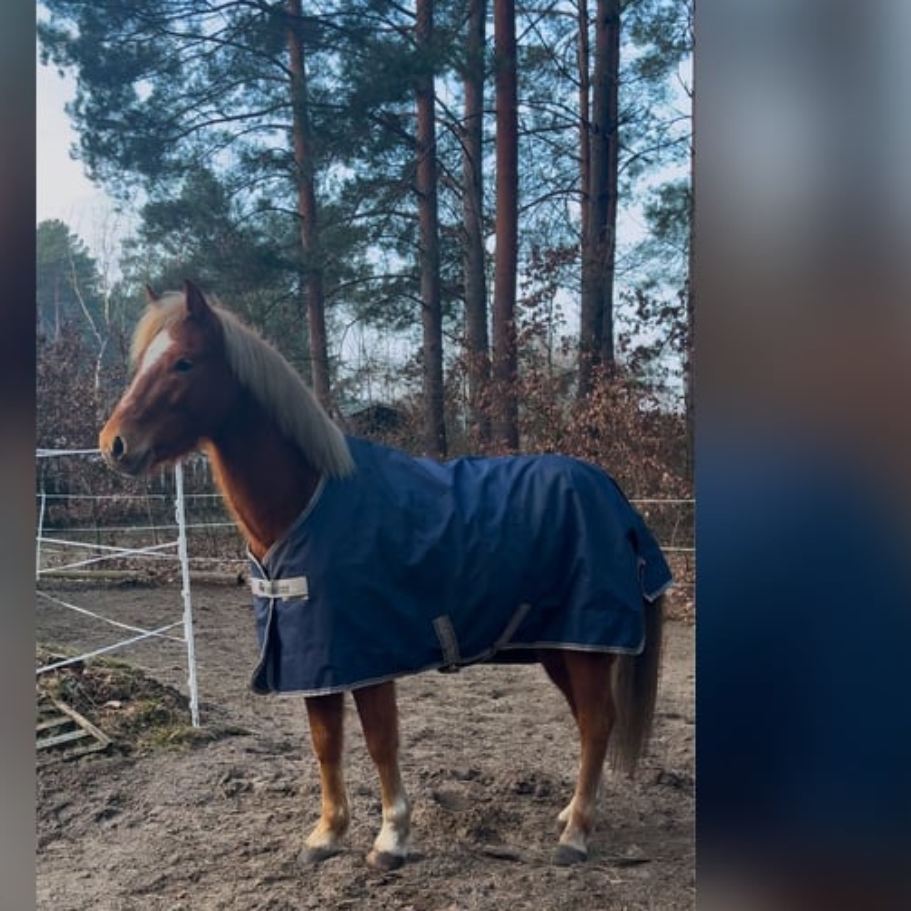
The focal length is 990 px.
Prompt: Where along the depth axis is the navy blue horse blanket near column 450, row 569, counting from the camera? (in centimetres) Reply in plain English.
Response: The navy blue horse blanket near column 450, row 569 appears at a camera distance of 339.1 cm.

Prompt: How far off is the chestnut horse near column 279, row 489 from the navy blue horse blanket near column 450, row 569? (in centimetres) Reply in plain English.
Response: The 3D distance between the navy blue horse blanket near column 450, row 569 and the chestnut horse near column 279, row 489 comes to 65.0 cm.

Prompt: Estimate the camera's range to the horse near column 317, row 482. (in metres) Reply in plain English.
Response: In camera coordinates, the horse near column 317, row 482 has a depth of 3.407 m.

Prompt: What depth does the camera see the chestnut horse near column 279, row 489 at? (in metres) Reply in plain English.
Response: Along the camera's viewing axis, the chestnut horse near column 279, row 489 is 3.431 m out.

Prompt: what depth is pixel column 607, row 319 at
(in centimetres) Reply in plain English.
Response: From the lens, pixel column 607, row 319 is about 327.1 cm away.

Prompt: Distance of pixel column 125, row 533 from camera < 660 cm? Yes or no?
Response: Yes

